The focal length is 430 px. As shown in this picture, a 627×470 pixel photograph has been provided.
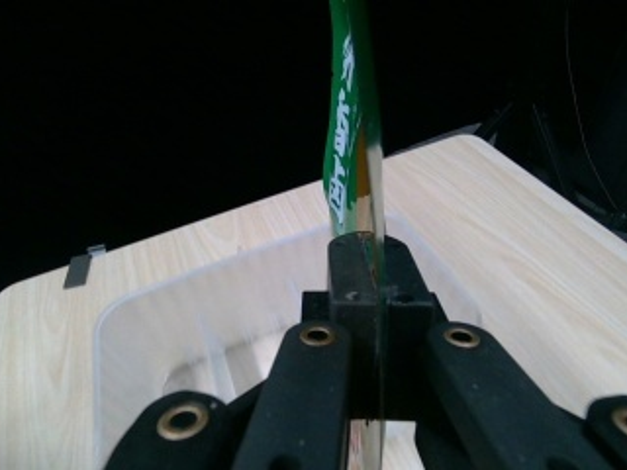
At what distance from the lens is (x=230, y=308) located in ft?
1.148

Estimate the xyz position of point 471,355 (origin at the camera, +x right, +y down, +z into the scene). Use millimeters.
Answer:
(24, 18, 64)

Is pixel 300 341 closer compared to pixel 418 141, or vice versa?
pixel 300 341

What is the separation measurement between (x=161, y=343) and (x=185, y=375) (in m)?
0.037

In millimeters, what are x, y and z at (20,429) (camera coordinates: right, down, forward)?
(-233, 155, 341)

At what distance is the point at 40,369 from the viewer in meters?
0.381

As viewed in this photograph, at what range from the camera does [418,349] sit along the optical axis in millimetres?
75

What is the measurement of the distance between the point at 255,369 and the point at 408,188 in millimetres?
277

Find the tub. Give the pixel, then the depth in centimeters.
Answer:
(230,294), 34.2 centimeters

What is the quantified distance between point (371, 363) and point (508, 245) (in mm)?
395

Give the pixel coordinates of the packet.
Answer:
(353, 128)

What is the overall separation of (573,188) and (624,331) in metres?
1.159

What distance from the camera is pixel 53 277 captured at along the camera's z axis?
0.460 m

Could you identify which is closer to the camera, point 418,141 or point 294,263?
point 294,263

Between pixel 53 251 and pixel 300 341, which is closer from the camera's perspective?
pixel 300 341

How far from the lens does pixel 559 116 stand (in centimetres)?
127.6

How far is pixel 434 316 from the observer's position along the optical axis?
0.075m

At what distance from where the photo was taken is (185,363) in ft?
1.191

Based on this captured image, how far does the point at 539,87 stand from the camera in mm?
1246
